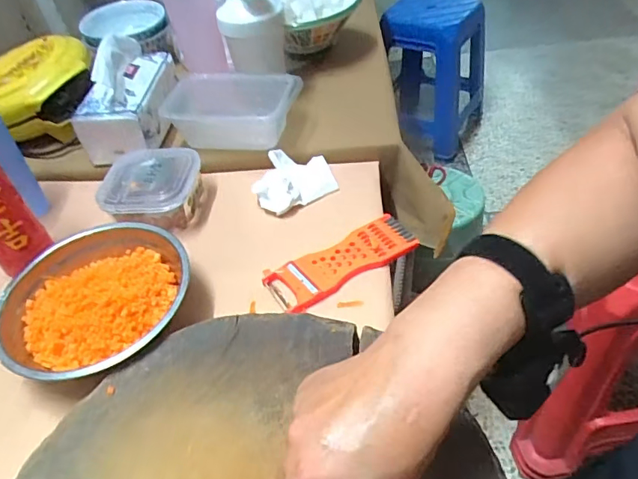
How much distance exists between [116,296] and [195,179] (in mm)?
206

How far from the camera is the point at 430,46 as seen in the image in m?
1.782

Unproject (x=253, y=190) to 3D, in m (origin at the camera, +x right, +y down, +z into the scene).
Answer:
(-0.081, -0.060, 0.611)

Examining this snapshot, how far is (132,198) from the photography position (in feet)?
1.868

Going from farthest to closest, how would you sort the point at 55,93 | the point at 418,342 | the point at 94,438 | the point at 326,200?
the point at 55,93 > the point at 326,200 > the point at 94,438 > the point at 418,342

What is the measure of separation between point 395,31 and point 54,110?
1.276 meters

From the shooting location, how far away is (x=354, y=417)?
0.249 m

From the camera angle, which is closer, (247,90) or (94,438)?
(94,438)

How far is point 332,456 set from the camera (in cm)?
24.1

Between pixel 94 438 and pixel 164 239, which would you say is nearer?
pixel 94 438

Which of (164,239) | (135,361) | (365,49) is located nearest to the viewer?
(135,361)

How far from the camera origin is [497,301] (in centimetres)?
27.0

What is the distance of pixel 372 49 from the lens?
87.6 centimetres

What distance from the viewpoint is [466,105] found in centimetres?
197.4

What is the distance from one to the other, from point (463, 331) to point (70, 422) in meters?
0.325

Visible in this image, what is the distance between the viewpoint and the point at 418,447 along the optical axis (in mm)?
244

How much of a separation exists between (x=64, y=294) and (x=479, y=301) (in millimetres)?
391

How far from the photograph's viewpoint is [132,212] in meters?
0.567

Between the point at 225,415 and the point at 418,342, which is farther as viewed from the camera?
the point at 225,415

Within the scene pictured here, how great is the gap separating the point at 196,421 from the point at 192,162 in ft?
1.144

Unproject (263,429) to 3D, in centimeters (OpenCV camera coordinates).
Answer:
(-4.3, 14.5, 37.9)

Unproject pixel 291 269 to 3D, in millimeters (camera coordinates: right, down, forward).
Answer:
(-29, 31, 525)

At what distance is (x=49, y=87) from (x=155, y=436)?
52.3 centimetres
